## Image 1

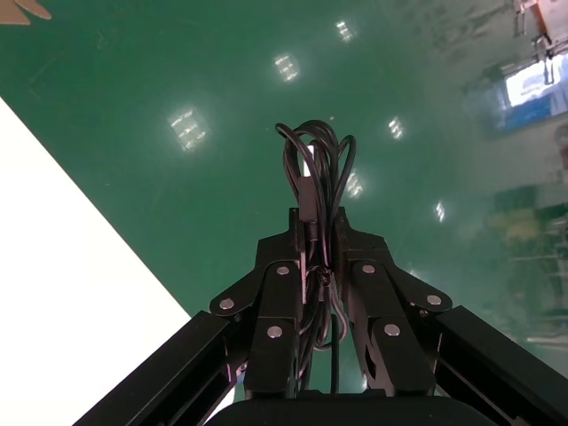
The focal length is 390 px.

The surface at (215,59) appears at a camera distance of 60.8 centimetres.
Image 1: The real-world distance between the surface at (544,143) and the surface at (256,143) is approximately 240.5 centimetres.
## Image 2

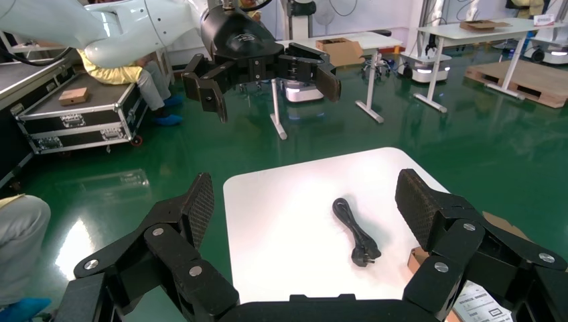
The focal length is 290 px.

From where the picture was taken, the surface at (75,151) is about 255.4 centimetres away.
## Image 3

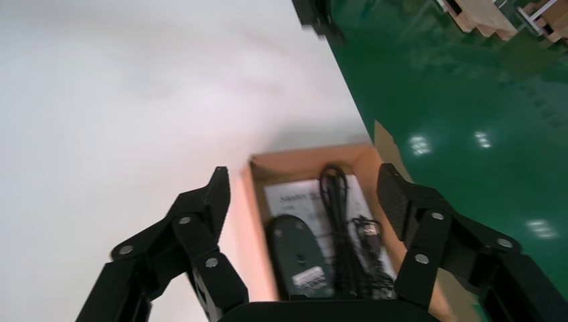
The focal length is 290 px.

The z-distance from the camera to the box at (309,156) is 37.7 centimetres.
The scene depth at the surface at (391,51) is 221.0 centimetres.
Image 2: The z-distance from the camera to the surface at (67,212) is 192.2 centimetres.
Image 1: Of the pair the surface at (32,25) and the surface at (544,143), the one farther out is the surface at (544,143).
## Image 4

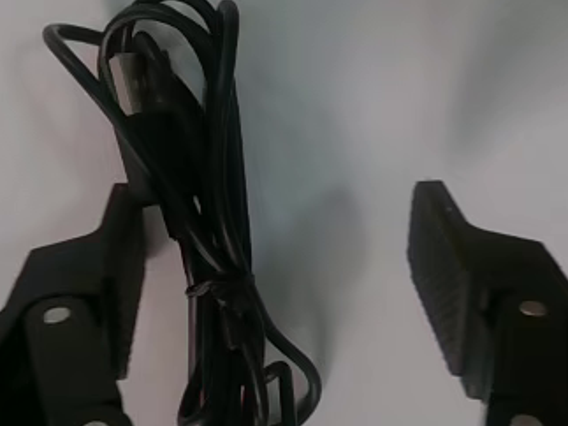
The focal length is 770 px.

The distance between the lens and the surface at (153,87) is 15.2 centimetres.
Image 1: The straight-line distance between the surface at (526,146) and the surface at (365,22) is 149.1 centimetres.
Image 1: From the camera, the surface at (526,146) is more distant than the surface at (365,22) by 101.7 centimetres.
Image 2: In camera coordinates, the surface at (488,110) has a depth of 291.3 centimetres.
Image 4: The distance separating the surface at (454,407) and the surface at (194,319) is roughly 7.5 centimetres.
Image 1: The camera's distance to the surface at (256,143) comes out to 63.6 centimetres.
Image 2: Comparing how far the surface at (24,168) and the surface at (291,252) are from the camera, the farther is the surface at (24,168).
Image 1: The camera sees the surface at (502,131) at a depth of 178.0 centimetres.
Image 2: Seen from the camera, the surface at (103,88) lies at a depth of 243.6 centimetres.
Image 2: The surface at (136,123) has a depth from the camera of 248.7 centimetres.
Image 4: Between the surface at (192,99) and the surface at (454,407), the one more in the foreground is the surface at (192,99).
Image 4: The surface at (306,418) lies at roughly 17.6 centimetres from the camera.
